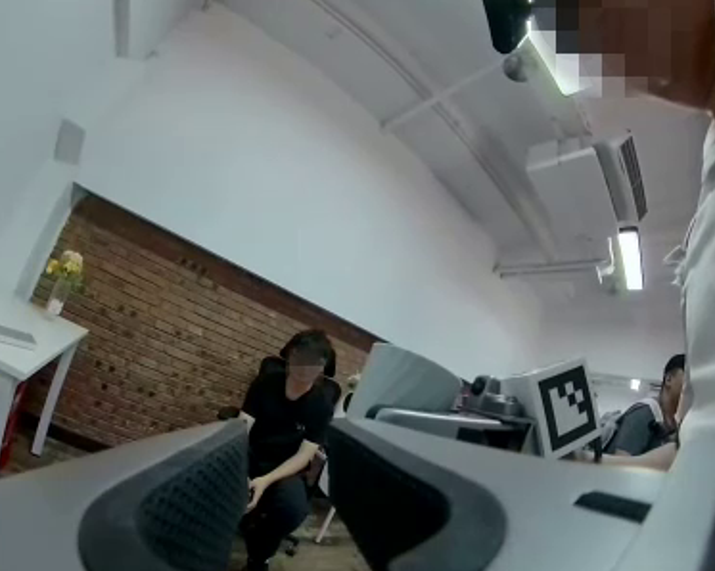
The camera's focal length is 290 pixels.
Which is at a greater distance from the camera, pixel 204,251 or pixel 336,142?
Pixel 336,142
Can you estimate how far pixel 505,311 is from pixel 397,119?
Around 2.55 m
Range to pixel 505,311?
Around 3.47 m
Along the viewing direction, how far away is pixel 92,255?
Around 1.15 m
what depth is pixel 397,119 at
Around 2.10 m
Distance of pixel 426,205 from the lens?
Around 2.54 m
Say how far pixel 29,393 is from pixel 204,251.
Around 1.32 m
Tell me the distance from the viewpoint to pixel 29,393.
Around 0.87 m
